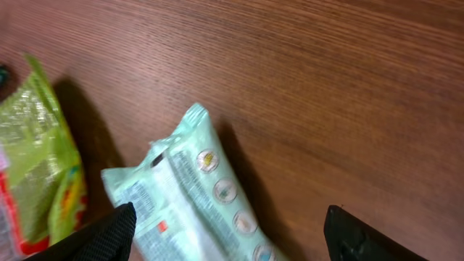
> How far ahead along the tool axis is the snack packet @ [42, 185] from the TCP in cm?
5.5
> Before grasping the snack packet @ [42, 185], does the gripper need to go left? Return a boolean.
true
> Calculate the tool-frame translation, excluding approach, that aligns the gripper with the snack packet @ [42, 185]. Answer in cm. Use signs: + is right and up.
(-12.7, -2.9)
